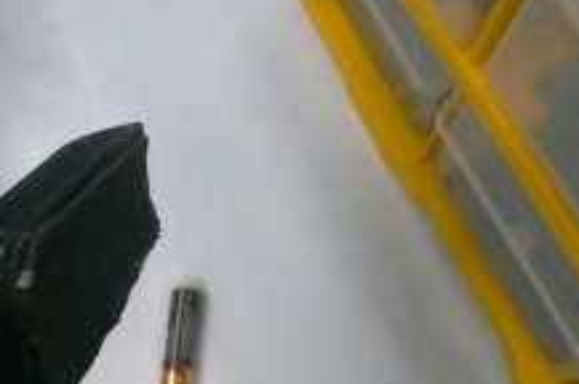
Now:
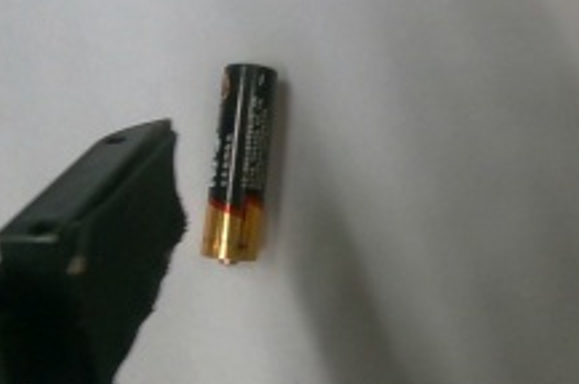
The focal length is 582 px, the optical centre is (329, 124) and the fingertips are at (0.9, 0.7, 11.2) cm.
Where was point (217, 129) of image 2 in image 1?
[167, 325]
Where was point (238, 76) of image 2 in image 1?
[178, 295]
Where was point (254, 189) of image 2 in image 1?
[187, 360]
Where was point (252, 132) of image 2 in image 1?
[186, 326]
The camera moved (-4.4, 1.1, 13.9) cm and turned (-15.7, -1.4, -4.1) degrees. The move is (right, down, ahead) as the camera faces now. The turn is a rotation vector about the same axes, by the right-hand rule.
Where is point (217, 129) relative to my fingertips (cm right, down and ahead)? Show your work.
In image 1: (167, 325)
Lens distortion: small
Corrected for the turn = (167, 325) rotated by (15.7, 1.4, 4.1) degrees = (182, 147)
Parallax in x = 182 - 217 = -35 px
Pixels from centre = 182 - 329 = -147 px
Depth = (focal length × move right - pixels from centre × move ahead) / parallax = (582 × (-4.4) - (-147) × 13.9) / (-35) = (-2560.8 - (-2043.3)) / (-35) = -517.5 / (-35) = 14.8 cm
Right of the camera = (x - centre x) × depth / focal length = (217 - 329) × 14.8 / 582 = -2.8 cm
Down from the camera = (y - centre y) × depth / focal length = (129 - 124) × 14.8 / 582 = 0.1 cm
From the fingertips = (right, down, depth) - fingertips = (-2.8, 0.1, 14.8) - (0.9, 0.7, 11.2) = (-3.7, -0.6, 3.6) cm
Is that point where the fingertips would close? no
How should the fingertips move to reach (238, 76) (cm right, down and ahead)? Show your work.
In image 1: (178, 295)
Lens distortion: small
Corrected for the turn = (178, 295) rotated by (15.7, 1.4, 4.1) degrees = (193, 120)
Parallax in x = 193 - 238 = -45 px
Pixels from centre = 193 - 329 = -136 px
Depth = (focal length × move right - pixels from centre × move ahead) / parallax = (582 × (-4.4) - (-136) × 13.9) / (-45) = (-2560.8 - (-1890.4)) / (-45) = -670.4 / (-45) = 14.9 cm
Right of the camera = (x - centre x) × depth / focal length = (238 - 329) × 14.9 / 582 = -2.3 cm
Down from the camera = (y - centre y) × depth / focal length = (76 - 124) × 14.9 / 582 = -1.2 cm
From the fingertips = (right, down, depth) - fingertips = (-2.3, -1.2, 14.9) - (0.9, 0.7, 11.2) = (-3.2, -1.9, 3.7) cm
Is that point where the fingertips would close? no
